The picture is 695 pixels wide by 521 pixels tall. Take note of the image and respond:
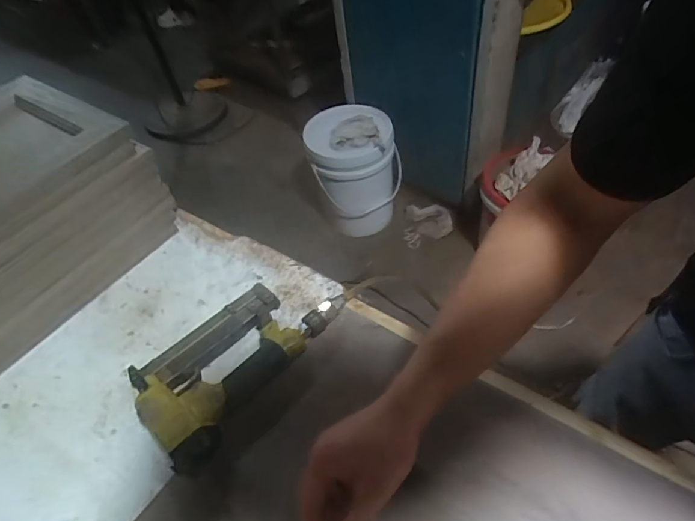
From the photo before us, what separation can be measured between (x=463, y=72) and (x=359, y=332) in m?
1.321

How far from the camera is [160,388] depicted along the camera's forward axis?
1.627ft

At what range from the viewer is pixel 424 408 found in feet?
1.217

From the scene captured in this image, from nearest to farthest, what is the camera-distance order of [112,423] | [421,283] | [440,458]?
[440,458] → [112,423] → [421,283]

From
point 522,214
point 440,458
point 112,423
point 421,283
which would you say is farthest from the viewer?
point 421,283

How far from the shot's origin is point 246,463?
0.453 metres

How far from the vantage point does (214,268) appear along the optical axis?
2.129 feet

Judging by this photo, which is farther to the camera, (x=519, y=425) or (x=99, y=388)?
(x=99, y=388)

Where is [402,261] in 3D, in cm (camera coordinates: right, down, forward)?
(22.0, 0.6, 178.6)

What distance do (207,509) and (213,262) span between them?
1.059ft

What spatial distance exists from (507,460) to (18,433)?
0.523 metres

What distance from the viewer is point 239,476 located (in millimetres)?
447

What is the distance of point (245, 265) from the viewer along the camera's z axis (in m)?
0.642

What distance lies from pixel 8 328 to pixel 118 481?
0.779 ft

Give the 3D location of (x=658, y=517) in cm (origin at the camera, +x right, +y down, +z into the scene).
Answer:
(27.6, 22.8, 37.5)

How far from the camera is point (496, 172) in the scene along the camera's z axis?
146.1 cm

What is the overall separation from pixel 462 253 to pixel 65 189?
146.2cm

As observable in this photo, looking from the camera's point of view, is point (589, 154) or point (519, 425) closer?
point (589, 154)

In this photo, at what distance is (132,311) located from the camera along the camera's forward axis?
2.014 ft

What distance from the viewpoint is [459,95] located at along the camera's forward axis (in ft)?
5.562

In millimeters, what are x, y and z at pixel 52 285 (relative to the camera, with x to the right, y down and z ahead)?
(-360, 33, 596)

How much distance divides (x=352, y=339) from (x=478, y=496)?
21.6 cm

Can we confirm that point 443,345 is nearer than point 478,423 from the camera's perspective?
Yes
